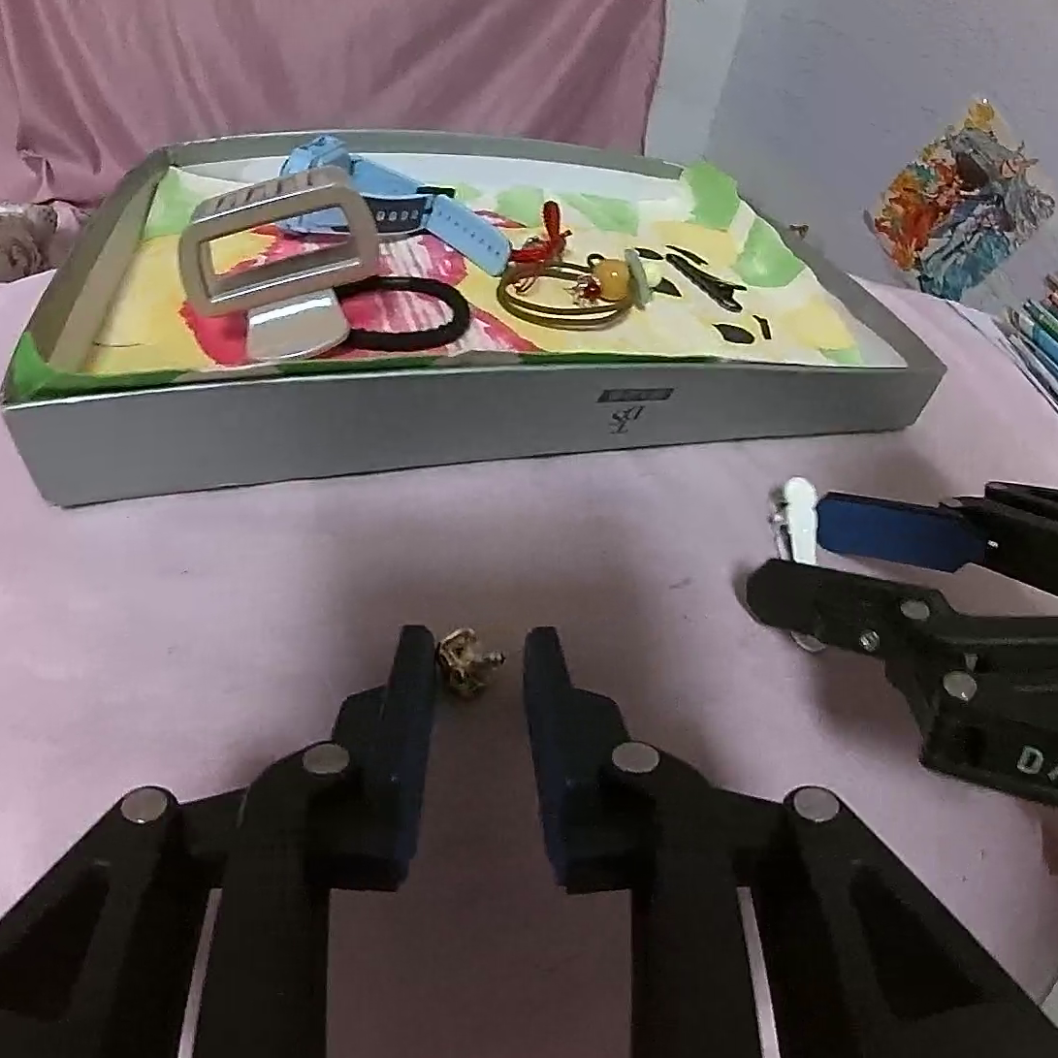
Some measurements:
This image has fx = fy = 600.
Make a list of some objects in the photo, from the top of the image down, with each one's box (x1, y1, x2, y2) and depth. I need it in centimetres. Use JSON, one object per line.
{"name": "gray shallow box", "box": [0, 132, 945, 506], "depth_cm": 12.7}
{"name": "blue wristwatch", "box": [278, 135, 511, 275], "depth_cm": 23.7}
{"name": "silver belt buckle", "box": [178, 167, 379, 362], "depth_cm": 17.5}
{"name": "gold bracelet", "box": [497, 263, 634, 331], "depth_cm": 22.3}
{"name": "black hair tie", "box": [336, 275, 471, 353], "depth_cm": 19.9}

